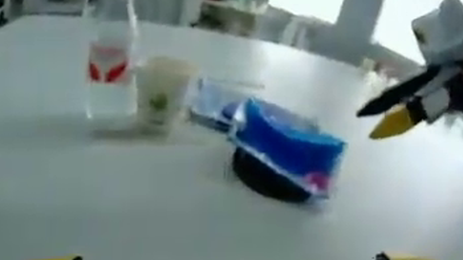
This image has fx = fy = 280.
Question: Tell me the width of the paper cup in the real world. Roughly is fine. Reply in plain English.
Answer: Approximately 2 inches.

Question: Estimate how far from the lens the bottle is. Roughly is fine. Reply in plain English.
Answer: Estimated at 12 inches.

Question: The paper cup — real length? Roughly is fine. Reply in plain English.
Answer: Estimated 4 inches.

